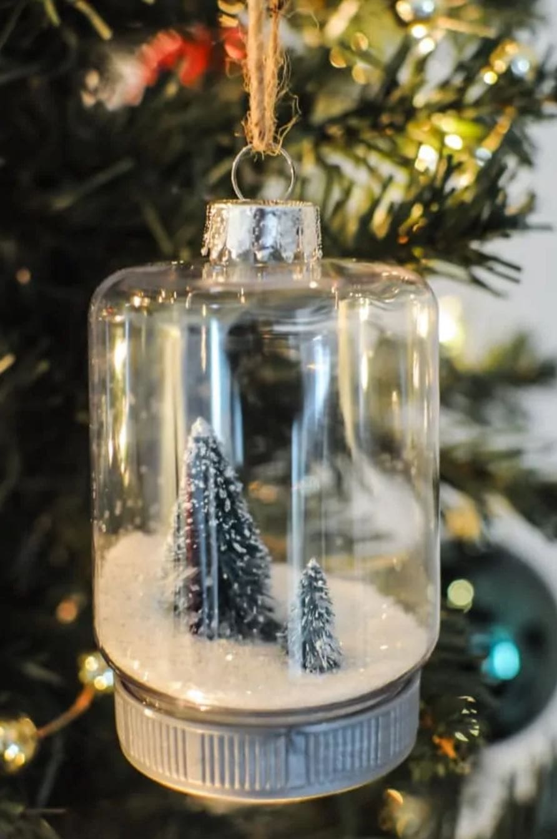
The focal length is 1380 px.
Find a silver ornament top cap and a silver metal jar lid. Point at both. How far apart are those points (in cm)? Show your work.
Silver ornament top cap: pixel (261, 232), depth: about 26.0 cm
Silver metal jar lid: pixel (268, 750), depth: about 25.2 cm
Offset across the image: about 9.5 cm
Depth offset = 26.0 - 25.2 = 0.8 cm
Distance = sqrt(offset across the image^2 + depth offset^2) = sqrt(9.5^2 + 0.8^2) = 9.5 cm
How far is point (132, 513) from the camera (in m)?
0.323
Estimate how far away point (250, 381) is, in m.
0.338
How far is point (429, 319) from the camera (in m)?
0.307
